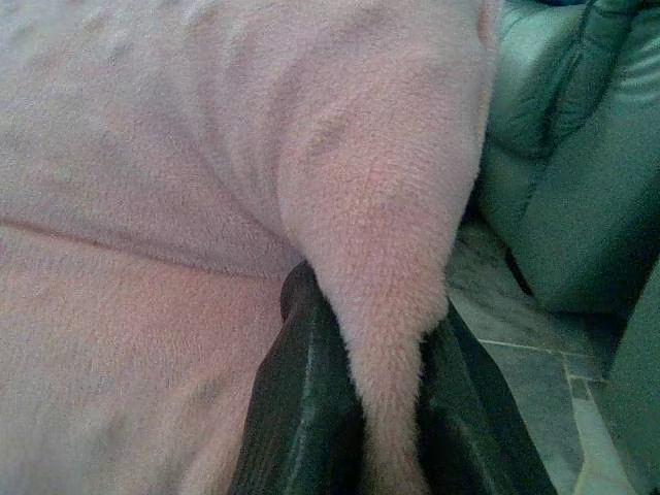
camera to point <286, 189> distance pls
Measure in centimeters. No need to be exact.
Point <286, 189> lies at roughly 8 centimetres from the camera.

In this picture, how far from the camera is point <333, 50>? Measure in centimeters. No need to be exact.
The picture puts point <333, 50> at a depth of 8 centimetres.

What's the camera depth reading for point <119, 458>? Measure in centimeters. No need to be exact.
The range from the camera to point <119, 458> is 9 centimetres.

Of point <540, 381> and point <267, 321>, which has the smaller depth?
Looking at point <540, 381> and point <267, 321>, the camera sits closer to point <267, 321>.

